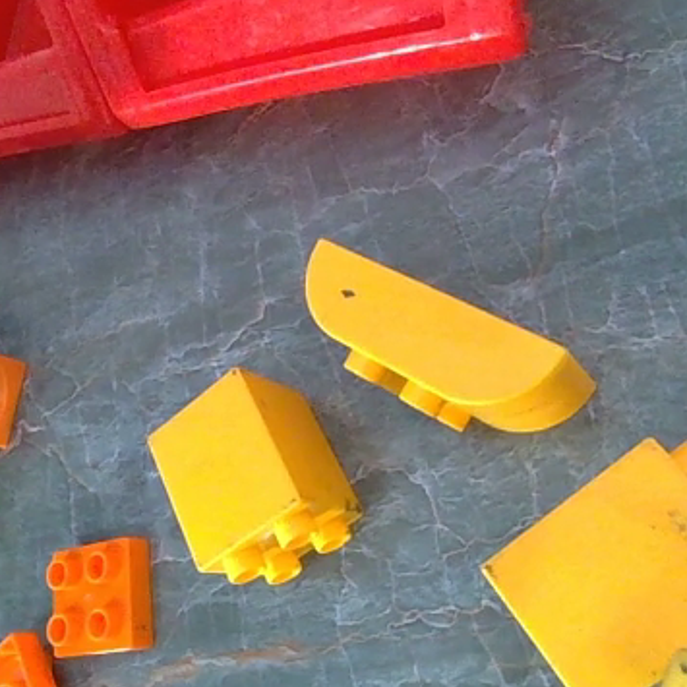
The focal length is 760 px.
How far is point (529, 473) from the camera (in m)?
0.170
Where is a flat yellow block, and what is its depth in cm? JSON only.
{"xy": [637, 573], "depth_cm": 12.6}
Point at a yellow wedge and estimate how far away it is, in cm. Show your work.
Position in the image: (254, 471)
Edges: (204, 391), (299, 573)
Span in pixels = sqrt((299 - 204)^2 + (573 - 391)^2) = 205 px
Actual span ≈ 5.1 cm
Depth = focal length * actual span / span in pixels = 760 * 5.1 / 205 = 18.9 cm
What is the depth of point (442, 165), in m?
0.198
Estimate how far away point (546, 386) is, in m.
0.144
